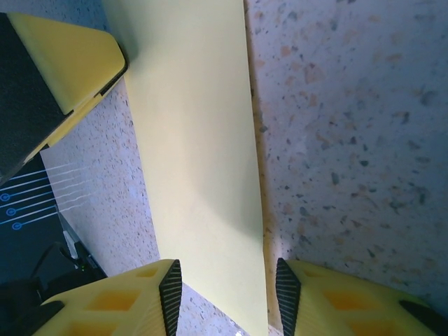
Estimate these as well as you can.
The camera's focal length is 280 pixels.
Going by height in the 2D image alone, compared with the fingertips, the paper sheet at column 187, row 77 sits higher.
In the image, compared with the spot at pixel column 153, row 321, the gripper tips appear higher.
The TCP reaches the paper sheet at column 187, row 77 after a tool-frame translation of 1.6 cm to the left, 5.8 cm up and 4.3 cm forward.
